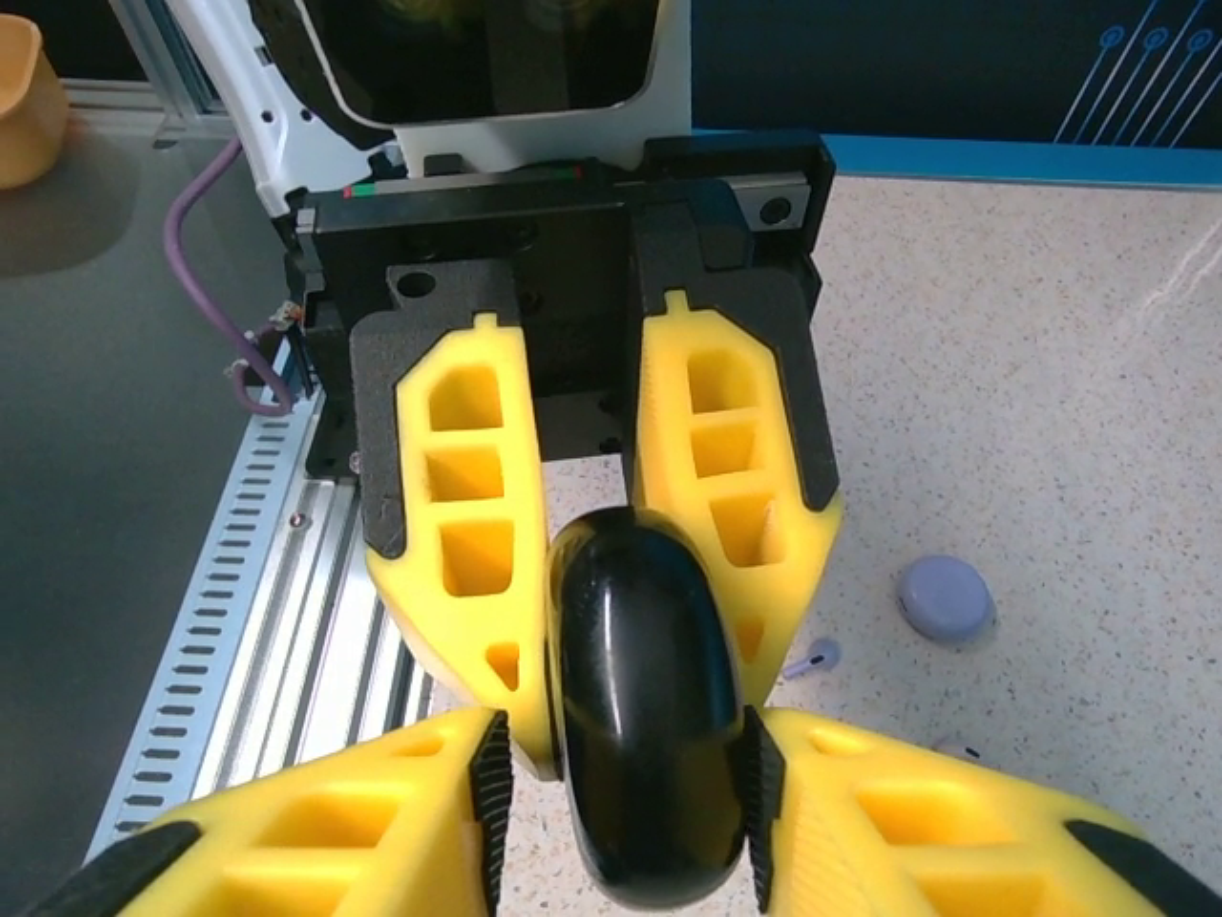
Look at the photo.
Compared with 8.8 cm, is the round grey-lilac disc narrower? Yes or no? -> Yes.
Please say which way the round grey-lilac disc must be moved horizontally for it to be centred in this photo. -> Left.
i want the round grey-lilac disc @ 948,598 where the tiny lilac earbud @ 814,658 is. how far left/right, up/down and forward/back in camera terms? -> Left by 7.8 cm, down by 3.0 cm, back by 1.1 cm.
